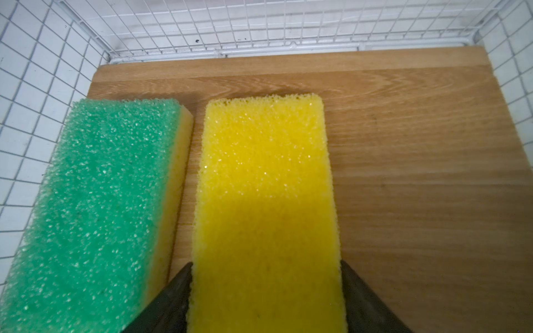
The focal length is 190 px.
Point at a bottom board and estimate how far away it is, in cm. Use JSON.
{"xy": [434, 178], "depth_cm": 10.8}
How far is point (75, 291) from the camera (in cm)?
8.7
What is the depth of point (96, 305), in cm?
8.5
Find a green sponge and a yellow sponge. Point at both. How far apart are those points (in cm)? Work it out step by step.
Green sponge: pixel (89, 271), depth ~ 8.9 cm
Yellow sponge: pixel (267, 285), depth ~ 8.1 cm
Difference across the image ~ 8.5 cm
Depth difference = 8.9 - 8.1 = 0.8 cm
Distance = sqrt(difference across the image**2 + depth difference**2) = sqrt(8.5**2 + 0.8**2) = 8.5 cm
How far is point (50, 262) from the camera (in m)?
0.091
